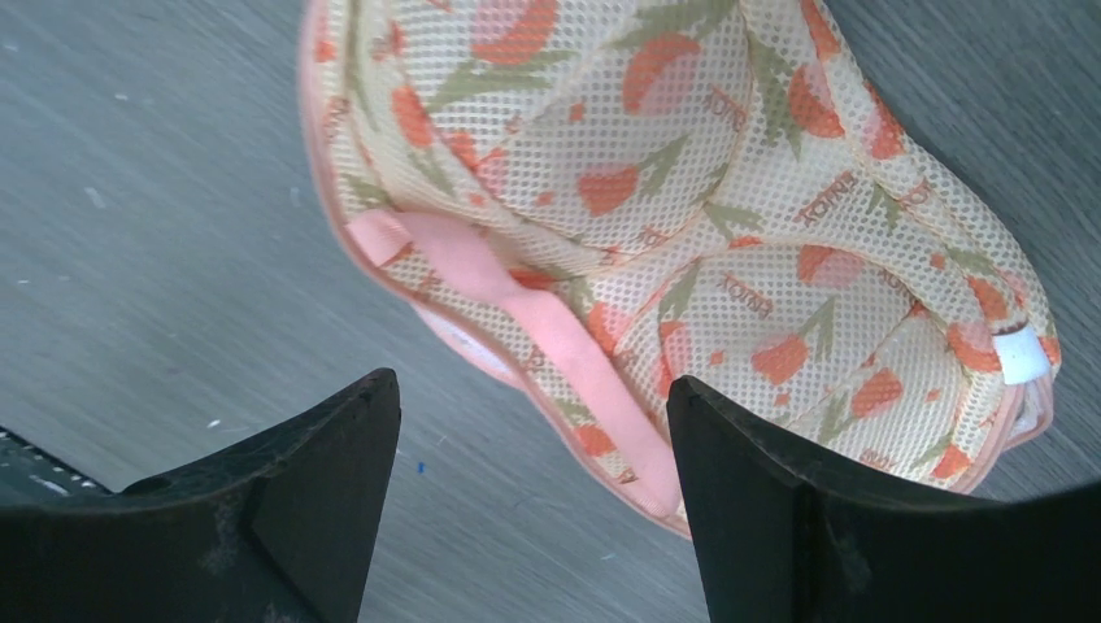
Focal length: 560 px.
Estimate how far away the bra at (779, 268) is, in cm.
20.6
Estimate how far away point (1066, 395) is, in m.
0.237
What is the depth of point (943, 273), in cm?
20.2
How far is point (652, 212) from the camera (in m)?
0.203
